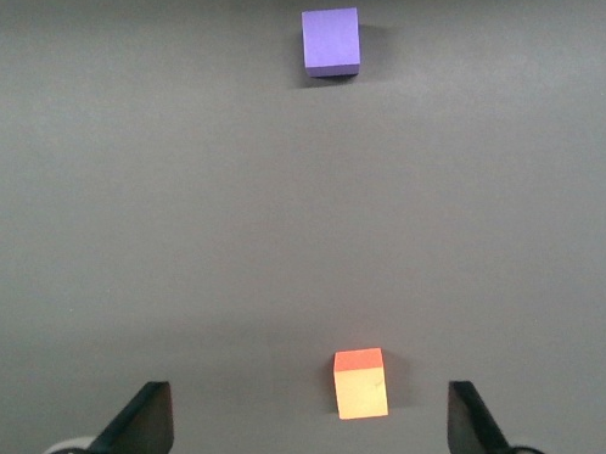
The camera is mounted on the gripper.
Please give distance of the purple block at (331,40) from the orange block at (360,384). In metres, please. 0.40 m
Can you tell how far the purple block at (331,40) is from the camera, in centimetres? 52 cm
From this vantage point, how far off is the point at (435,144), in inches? 23 in
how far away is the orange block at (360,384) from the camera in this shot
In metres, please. 0.57 m
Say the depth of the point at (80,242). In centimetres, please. 64 cm
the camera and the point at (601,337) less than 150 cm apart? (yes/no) Yes
